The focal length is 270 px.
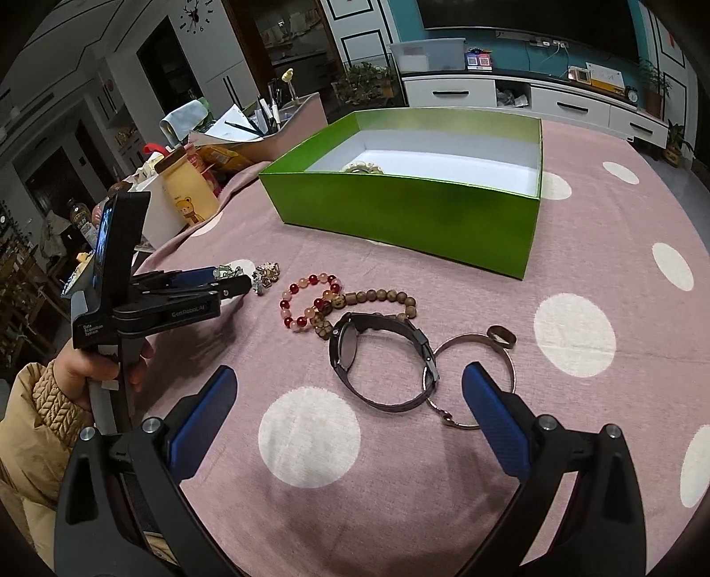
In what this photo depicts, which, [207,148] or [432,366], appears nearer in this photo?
[432,366]

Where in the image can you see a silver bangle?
[511, 364]

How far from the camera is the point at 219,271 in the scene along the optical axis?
0.273 metres

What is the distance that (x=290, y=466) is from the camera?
0.471 feet

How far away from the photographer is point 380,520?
0.110m

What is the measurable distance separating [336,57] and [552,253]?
2309 mm

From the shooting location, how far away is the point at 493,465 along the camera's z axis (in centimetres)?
11.3

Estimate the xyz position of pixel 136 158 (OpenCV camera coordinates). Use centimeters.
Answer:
(-311.7, -188.3, 269.4)

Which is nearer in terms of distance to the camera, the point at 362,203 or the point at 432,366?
the point at 432,366

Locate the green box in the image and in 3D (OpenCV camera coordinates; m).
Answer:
[413,204], at (0.047, -0.063, 0.194)

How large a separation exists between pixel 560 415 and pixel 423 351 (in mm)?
100

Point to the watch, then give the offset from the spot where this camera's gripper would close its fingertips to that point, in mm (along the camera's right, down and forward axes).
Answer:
(377, 362), offset (17, 13, 49)

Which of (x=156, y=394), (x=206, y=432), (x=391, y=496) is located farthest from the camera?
(x=156, y=394)

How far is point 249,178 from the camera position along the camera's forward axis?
1.500ft

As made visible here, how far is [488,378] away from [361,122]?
405mm

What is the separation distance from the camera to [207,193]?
405 millimetres

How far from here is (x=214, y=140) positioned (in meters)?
0.410

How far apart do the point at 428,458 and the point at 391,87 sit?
82.74 inches

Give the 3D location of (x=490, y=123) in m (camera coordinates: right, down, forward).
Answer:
(0.174, -0.206, 0.262)

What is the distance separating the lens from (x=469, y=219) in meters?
0.174
